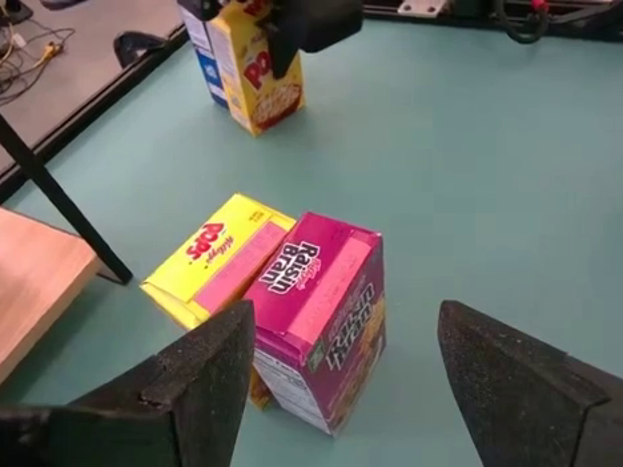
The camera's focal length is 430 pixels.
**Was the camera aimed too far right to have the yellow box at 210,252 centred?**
yes

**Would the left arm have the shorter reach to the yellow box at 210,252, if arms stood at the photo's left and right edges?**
yes

